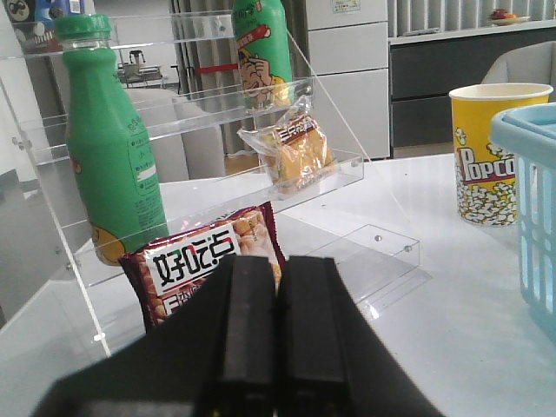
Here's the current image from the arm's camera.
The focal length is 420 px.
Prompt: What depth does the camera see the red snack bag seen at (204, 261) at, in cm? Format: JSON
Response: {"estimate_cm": 35.8}

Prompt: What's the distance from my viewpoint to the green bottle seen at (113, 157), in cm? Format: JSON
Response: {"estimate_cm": 34.4}

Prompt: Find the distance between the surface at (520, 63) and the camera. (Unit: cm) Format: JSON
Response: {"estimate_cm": 154.8}

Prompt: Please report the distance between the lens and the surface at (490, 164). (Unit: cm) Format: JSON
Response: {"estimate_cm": 54.8}

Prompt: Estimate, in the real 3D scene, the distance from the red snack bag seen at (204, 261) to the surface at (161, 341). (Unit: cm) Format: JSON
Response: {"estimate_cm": 28.9}

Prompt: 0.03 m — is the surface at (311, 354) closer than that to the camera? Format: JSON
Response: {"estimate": false}

